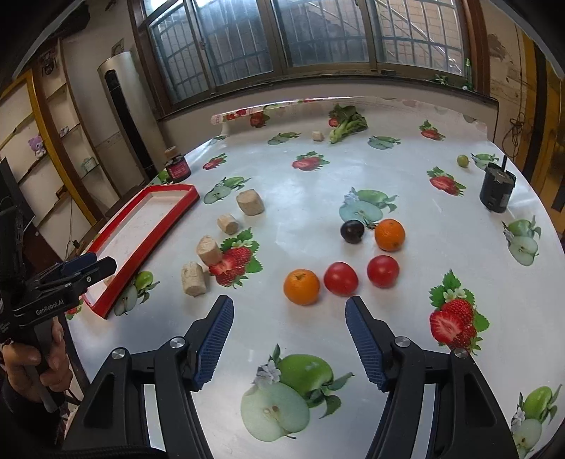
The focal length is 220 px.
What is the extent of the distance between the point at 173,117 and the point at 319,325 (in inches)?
89.34

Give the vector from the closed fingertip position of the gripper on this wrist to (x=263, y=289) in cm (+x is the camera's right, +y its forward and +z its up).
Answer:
(-2.8, 10.4, -1.4)

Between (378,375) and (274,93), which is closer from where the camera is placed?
(378,375)

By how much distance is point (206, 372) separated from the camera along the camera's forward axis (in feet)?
0.23

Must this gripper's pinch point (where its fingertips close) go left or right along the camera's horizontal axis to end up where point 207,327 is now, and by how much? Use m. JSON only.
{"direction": "left", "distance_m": 0.036}

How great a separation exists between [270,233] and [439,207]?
0.25m

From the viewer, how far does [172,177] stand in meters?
0.49

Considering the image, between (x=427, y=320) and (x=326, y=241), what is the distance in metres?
0.15

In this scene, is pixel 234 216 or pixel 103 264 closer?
pixel 103 264

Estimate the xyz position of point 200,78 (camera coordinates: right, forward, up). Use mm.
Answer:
(-829, 1481, 1547)

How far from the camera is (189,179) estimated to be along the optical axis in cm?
49.7

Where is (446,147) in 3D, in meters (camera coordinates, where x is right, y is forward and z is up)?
(0.383, 0.387, 0.232)

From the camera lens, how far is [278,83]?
45.54 inches

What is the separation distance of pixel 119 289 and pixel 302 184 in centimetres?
35.0

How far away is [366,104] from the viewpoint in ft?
1.60

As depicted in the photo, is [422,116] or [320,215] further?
[422,116]

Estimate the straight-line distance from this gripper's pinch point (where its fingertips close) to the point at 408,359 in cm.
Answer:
8.0

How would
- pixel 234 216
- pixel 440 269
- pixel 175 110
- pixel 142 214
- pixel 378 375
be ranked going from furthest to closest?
pixel 175 110 > pixel 142 214 > pixel 234 216 > pixel 440 269 > pixel 378 375

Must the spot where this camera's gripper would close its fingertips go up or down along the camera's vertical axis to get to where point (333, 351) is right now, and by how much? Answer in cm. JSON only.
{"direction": "down", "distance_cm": 6.0}

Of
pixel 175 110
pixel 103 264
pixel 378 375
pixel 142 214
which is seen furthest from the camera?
pixel 175 110

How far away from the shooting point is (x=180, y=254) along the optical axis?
30.0 cm

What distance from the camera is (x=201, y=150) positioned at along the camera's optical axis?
0.62m

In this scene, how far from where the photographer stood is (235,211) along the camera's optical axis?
1.133 ft

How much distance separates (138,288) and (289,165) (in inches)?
14.02

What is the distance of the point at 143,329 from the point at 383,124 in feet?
2.25

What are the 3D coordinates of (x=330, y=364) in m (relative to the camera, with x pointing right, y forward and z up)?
(0.036, 0.165, -0.105)

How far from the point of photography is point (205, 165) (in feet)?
1.75
